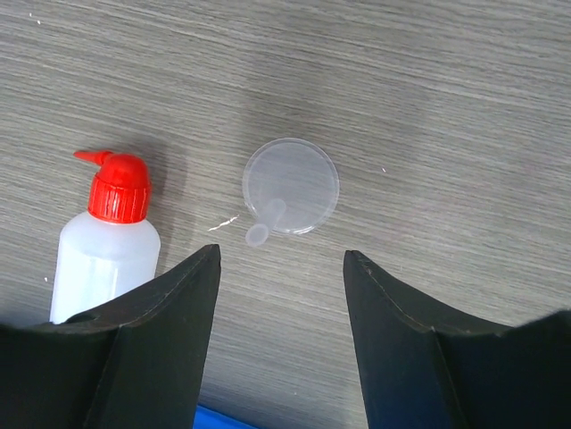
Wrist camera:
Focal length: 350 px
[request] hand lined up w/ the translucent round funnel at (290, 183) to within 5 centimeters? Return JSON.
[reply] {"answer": true}
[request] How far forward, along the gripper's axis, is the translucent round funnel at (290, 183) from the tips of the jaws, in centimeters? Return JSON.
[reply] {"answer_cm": 8.0}
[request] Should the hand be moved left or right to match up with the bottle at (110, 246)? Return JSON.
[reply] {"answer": "left"}
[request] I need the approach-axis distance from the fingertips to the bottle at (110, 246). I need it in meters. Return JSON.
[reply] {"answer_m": 0.034}
